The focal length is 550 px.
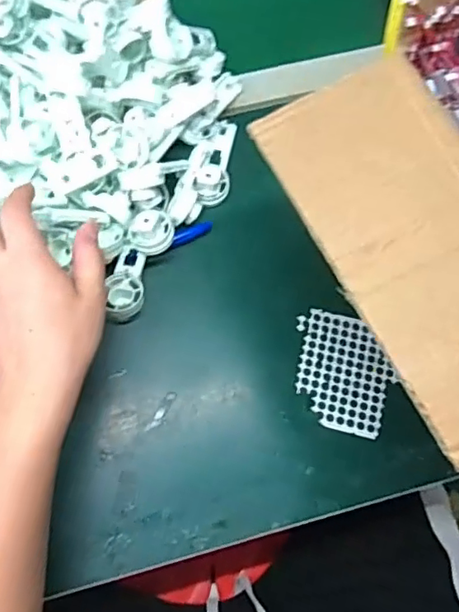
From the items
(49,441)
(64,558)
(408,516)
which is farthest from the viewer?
(408,516)

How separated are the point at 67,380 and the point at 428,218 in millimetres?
255

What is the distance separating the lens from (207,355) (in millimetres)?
500

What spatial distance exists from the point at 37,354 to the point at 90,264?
0.08 metres

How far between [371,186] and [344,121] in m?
0.05

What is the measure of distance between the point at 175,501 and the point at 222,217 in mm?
268

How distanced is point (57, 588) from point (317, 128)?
0.39m

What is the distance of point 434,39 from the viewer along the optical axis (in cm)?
42.4

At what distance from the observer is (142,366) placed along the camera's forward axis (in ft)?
1.60

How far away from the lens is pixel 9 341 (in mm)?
355

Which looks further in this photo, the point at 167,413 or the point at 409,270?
the point at 167,413

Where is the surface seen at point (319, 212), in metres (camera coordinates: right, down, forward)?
(0.054, -0.059, 0.370)

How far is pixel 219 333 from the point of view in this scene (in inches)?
20.01

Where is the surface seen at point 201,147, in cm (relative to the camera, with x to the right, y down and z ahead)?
(-3.1, -15.4, 55.2)

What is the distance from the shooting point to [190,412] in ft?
1.59

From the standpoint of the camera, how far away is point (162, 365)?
0.49m

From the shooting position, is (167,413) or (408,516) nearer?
(167,413)

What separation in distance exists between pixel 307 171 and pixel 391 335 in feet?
0.39

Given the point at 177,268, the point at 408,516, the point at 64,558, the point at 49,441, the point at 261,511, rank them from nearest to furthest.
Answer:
1. the point at 49,441
2. the point at 64,558
3. the point at 261,511
4. the point at 177,268
5. the point at 408,516

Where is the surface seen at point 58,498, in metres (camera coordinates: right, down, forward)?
(-0.145, 0.163, 0.444)

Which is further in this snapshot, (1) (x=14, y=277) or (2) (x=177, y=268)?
(2) (x=177, y=268)

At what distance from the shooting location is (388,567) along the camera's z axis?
588mm

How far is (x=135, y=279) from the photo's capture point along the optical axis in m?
0.49
